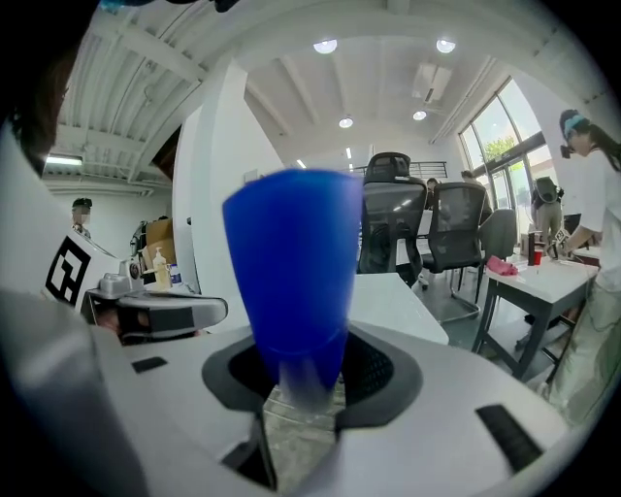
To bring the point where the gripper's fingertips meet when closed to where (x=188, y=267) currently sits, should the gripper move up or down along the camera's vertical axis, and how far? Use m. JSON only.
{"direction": "down", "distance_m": 0.145}

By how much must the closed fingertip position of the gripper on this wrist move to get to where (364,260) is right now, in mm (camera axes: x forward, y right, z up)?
(776, 328, -26)

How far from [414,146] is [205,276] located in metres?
7.059

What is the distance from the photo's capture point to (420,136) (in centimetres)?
404.8

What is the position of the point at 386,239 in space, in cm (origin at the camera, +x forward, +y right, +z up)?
(88.1, 47.3, 5.6)

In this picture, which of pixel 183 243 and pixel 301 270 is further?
pixel 183 243

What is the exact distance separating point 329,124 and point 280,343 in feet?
20.674

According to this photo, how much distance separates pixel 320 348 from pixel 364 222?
841 mm

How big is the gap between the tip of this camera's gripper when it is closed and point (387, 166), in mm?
951

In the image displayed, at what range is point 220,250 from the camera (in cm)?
78.2

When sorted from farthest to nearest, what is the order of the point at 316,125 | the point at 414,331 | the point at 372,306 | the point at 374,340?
the point at 316,125 > the point at 372,306 > the point at 414,331 > the point at 374,340

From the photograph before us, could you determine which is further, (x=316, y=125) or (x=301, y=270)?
(x=316, y=125)

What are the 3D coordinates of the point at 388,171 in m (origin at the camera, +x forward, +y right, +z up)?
(0.748, 0.445, 0.451)

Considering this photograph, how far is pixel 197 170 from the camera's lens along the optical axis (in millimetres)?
703

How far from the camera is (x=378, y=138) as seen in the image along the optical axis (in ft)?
14.611

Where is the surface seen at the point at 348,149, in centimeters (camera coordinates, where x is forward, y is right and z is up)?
(494.6, 138.4, 378.0)

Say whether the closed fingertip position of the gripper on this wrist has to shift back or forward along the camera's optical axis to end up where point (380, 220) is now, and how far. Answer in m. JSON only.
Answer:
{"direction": "forward", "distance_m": 0.739}

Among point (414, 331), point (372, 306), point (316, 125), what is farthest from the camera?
point (316, 125)

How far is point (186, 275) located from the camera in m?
1.197

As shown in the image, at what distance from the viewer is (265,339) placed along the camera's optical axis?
0.206 feet

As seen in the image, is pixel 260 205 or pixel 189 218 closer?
pixel 260 205

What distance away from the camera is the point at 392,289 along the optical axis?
0.490 metres

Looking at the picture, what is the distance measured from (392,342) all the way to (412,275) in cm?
98.3

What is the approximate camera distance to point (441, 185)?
2.358ft

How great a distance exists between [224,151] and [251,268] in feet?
3.671

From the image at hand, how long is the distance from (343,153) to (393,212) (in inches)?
216.43

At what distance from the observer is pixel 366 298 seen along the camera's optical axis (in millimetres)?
463
